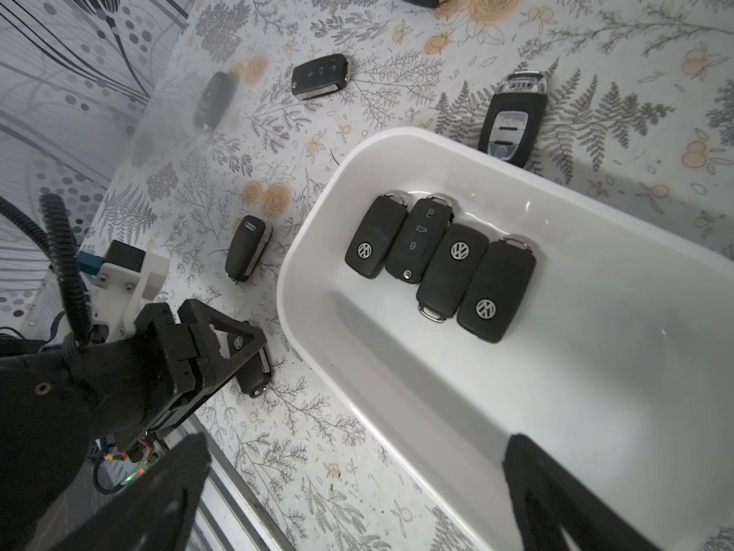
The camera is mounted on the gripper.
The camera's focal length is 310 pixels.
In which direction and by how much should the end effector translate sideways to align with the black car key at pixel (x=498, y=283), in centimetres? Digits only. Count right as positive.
+9.5
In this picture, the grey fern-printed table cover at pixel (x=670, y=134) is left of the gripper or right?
right
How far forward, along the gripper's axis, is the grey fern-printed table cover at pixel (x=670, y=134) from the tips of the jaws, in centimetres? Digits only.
15.4
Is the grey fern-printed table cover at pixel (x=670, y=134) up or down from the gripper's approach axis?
up
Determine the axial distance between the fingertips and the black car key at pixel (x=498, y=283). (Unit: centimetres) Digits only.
12.2
